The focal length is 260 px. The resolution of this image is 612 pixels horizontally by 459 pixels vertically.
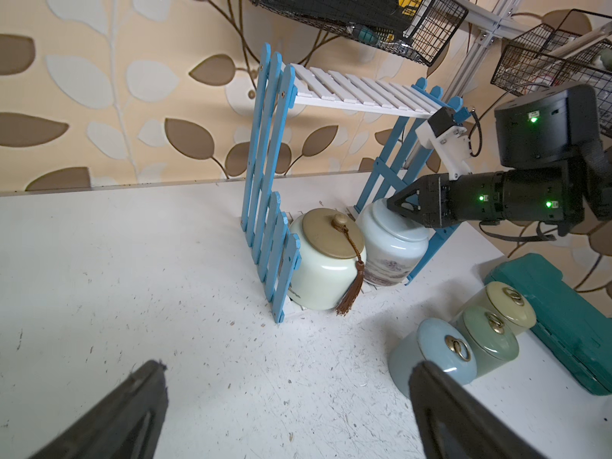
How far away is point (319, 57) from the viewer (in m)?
0.56

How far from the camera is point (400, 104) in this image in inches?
14.45

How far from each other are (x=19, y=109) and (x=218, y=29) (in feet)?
1.09

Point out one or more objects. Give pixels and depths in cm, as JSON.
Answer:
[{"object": "white-blue canister", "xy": [393, 246], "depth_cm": 40.8}, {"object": "shelf", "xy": [353, 93], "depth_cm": 34.1}]

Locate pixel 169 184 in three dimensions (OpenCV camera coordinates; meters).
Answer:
(-0.303, -0.092, 0.545)

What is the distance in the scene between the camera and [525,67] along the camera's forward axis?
0.58 meters

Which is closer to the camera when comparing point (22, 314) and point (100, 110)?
point (22, 314)

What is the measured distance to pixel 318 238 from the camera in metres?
0.36

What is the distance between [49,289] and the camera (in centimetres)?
32.2

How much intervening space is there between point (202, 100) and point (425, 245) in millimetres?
474

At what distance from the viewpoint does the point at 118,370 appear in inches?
11.33

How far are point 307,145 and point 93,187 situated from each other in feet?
1.62

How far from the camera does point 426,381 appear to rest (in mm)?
89

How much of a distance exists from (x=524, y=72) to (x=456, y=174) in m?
0.43

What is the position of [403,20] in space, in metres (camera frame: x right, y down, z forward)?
(0.150, -0.303, 0.405)

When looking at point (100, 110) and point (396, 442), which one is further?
point (100, 110)

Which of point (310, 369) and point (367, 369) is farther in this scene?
point (367, 369)

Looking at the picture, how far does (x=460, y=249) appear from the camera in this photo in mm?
673
